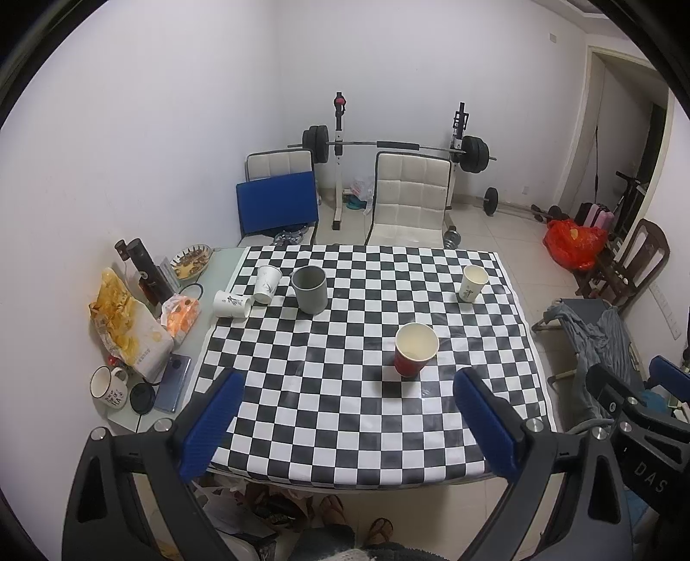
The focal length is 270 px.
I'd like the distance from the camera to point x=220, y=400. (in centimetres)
It's 9.1 centimetres away.
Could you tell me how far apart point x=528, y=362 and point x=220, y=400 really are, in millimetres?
That's roughly 746 millimetres.
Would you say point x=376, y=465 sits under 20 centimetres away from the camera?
no
